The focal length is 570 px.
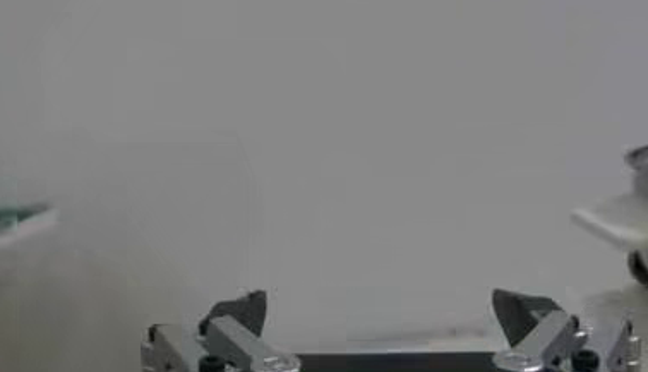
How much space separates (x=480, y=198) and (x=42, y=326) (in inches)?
22.04

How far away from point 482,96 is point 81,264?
523 millimetres

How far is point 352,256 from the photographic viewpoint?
0.67m

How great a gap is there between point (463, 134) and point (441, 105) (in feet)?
0.14

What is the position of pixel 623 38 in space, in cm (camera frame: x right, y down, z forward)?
(33.4, -16.4, 60.5)

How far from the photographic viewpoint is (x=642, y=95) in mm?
609

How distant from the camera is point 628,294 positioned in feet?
1.11

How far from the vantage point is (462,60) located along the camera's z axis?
2.068ft

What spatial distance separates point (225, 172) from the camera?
67.7 cm

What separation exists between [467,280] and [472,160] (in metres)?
0.14

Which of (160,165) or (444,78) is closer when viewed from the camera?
(444,78)

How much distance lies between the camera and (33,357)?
72.4 cm

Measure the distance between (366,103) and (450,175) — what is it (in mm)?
128

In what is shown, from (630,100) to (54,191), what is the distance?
68.8 centimetres

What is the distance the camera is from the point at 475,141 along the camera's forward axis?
0.64 meters

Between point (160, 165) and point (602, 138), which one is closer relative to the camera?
point (602, 138)

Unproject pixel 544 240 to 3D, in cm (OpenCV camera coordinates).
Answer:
(25.5, 6.3, 63.9)

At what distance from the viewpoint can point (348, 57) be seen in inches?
25.44

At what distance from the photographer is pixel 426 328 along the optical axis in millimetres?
665

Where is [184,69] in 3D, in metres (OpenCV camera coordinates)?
(-0.165, -0.138, 0.672)
